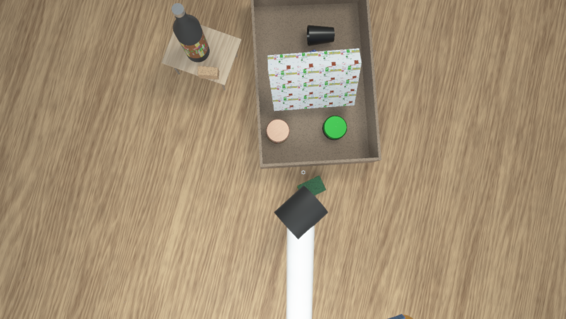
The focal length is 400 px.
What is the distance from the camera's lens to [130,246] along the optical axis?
1388 mm

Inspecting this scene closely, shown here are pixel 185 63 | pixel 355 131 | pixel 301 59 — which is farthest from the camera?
pixel 355 131

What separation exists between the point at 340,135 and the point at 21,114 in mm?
1119

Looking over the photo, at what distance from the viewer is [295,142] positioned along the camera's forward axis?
143.8 centimetres

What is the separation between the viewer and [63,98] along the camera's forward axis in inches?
55.81

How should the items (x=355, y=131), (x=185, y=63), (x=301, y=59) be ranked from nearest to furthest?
(x=301, y=59), (x=185, y=63), (x=355, y=131)

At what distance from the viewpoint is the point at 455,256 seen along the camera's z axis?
143.4cm

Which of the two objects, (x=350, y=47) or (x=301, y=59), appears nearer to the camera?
(x=301, y=59)

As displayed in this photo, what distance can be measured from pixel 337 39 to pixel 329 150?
1.339ft

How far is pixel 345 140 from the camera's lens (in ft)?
4.745

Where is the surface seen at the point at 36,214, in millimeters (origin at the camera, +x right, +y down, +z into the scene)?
(-844, 188, 1383)

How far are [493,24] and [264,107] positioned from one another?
91.3cm

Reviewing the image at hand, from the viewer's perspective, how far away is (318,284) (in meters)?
1.406

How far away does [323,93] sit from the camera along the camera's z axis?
4.328 feet

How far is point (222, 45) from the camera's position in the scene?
130.6cm

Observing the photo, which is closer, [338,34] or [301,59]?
[301,59]

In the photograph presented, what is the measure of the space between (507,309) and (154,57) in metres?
1.542

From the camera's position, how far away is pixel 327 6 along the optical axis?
1483 millimetres

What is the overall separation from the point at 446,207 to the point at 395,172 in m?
0.223

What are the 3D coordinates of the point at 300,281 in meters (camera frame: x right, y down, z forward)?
(0.035, 0.243, 0.806)

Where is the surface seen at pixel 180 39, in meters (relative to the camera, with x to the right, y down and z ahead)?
(-0.284, -0.331, 1.113)

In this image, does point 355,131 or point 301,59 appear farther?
point 355,131
